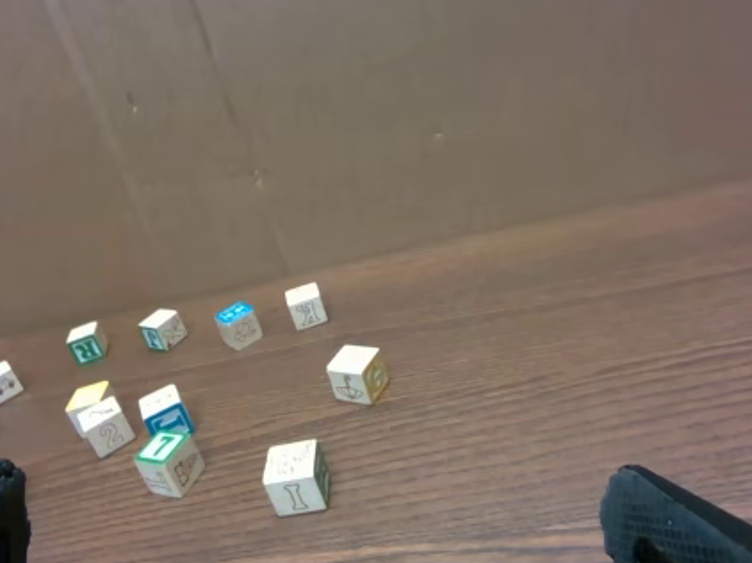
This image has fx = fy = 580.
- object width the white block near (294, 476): 3.9 cm
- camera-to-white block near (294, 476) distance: 32.6 cm
